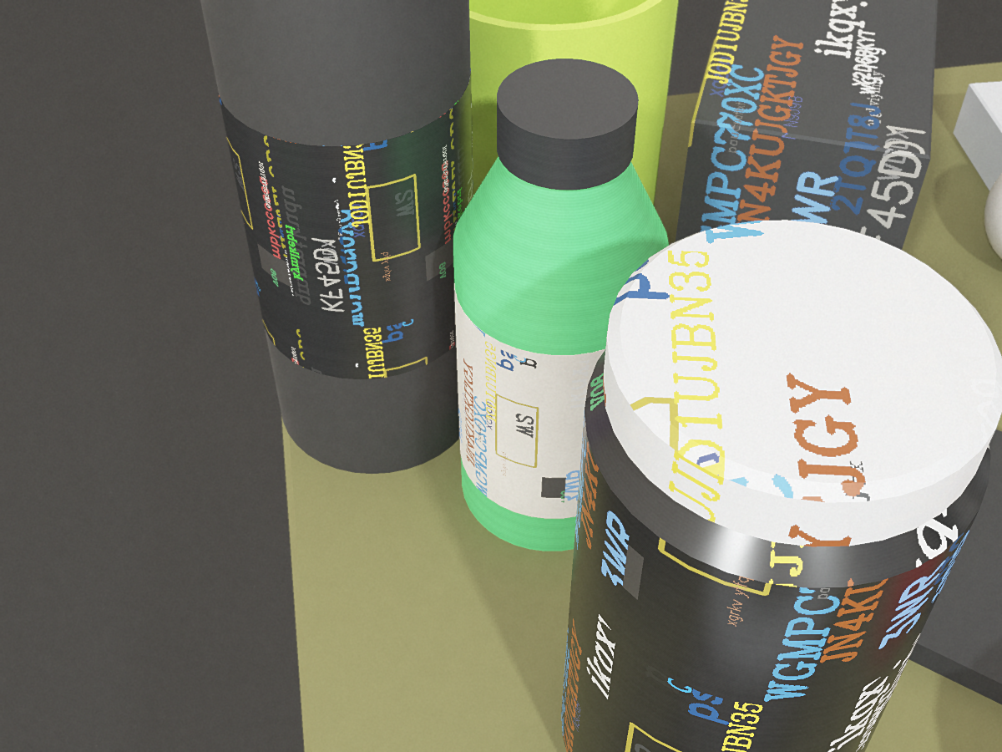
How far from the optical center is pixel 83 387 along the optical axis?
161.0 centimetres

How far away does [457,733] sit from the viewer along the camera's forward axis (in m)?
0.30

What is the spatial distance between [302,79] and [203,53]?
2039 millimetres

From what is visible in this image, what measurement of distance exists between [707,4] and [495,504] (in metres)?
2.13

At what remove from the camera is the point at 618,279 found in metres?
0.27

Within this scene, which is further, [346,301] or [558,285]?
[346,301]

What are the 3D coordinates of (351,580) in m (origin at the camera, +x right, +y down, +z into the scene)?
(-0.040, 0.055, 0.327)

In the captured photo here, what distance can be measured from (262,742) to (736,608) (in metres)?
1.16

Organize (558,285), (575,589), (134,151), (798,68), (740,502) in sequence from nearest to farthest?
1. (740,502)
2. (575,589)
3. (558,285)
4. (798,68)
5. (134,151)

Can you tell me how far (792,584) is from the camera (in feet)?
0.62

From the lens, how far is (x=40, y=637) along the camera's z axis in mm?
1349

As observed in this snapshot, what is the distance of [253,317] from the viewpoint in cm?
170.1

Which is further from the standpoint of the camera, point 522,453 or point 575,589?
point 522,453

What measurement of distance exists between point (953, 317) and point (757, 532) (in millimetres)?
51

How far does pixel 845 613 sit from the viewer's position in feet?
0.64

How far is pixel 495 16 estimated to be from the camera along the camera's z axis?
15.29 inches

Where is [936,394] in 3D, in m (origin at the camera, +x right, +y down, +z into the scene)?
(0.068, 0.003, 0.189)
